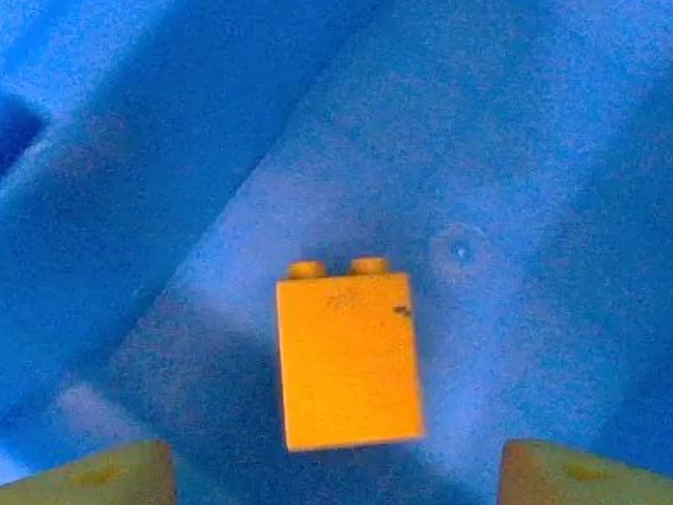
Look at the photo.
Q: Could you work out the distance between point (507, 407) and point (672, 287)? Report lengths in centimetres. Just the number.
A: 6.1
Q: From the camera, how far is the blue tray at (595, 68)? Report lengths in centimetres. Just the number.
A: 19.9
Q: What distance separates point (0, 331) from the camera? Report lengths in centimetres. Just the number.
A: 10.5
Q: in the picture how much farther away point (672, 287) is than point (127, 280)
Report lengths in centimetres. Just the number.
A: 4.4
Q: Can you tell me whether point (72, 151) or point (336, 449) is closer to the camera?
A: point (72, 151)
